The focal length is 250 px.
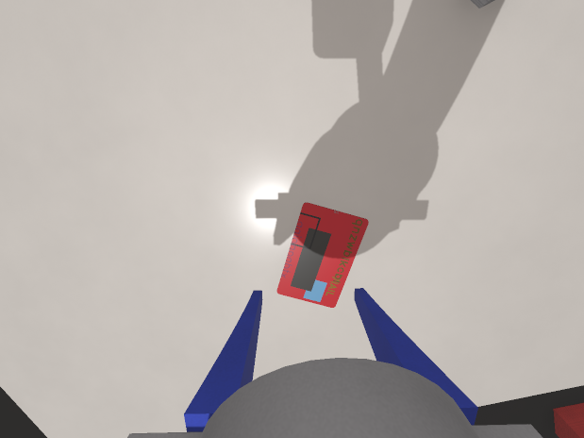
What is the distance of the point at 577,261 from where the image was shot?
20.6cm

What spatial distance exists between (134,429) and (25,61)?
36.2 cm

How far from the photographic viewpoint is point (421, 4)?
0.522 ft

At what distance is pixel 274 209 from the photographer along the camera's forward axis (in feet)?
0.659

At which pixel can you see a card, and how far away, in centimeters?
(321, 254), 21.0 centimeters

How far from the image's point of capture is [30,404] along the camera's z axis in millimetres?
276

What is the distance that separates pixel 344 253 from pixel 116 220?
7.46 inches

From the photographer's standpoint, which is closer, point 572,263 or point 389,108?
point 389,108

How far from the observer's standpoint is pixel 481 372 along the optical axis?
0.243m

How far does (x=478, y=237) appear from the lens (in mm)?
203

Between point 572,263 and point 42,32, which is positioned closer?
point 42,32

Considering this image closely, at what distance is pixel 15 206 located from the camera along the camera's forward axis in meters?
0.207

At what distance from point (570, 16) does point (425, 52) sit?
0.086 metres

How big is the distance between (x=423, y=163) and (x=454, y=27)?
0.274 feet

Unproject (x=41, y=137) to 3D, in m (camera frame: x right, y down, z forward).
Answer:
(-0.187, -0.061, 0.190)

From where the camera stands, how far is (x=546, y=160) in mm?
184

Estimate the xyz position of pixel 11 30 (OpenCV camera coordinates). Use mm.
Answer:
(-187, -125, 169)
